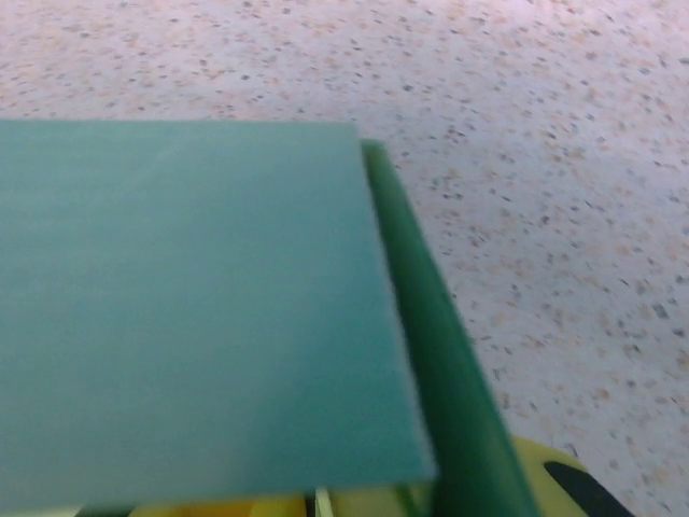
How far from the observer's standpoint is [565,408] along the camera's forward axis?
0.127 m

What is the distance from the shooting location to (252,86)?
0.189 meters

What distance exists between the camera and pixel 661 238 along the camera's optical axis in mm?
138

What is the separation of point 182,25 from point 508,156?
0.564ft

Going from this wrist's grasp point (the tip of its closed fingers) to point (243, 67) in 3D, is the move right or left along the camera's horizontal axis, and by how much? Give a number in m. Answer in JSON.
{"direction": "left", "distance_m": 0.049}

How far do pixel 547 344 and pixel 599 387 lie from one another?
0.061 feet

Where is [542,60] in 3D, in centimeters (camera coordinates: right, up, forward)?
(7.8, 8.1, 16.7)

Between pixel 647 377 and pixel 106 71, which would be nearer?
pixel 647 377

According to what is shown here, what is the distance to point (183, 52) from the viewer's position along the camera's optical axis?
203 millimetres

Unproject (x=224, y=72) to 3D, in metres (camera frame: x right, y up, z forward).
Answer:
(-0.056, 0.088, 0.194)

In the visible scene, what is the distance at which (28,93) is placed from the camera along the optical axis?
0.699 feet

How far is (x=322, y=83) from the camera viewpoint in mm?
182

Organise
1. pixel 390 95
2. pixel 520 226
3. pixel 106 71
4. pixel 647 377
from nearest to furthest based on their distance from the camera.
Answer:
pixel 647 377
pixel 520 226
pixel 390 95
pixel 106 71

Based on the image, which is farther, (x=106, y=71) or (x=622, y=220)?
(x=106, y=71)

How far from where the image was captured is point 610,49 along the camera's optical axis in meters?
0.163

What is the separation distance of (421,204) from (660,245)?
79mm

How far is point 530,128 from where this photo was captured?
15.9 centimetres

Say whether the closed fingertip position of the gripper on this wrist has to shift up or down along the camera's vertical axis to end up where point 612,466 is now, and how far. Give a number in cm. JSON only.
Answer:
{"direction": "down", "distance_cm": 2.4}

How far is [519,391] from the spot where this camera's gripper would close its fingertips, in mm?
65

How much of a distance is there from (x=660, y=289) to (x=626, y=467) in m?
0.056

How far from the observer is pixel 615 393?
126 millimetres

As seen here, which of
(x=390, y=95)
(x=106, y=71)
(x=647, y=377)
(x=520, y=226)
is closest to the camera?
(x=647, y=377)

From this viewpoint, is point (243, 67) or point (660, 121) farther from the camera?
point (243, 67)

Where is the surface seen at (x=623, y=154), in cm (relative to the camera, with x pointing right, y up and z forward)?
(9.9, 3.9, 14.9)

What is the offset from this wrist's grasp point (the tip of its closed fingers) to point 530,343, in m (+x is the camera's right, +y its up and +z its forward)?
(0.058, 0.009, 0.041)

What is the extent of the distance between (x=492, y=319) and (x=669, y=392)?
54 mm

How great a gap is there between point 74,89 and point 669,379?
27.5cm
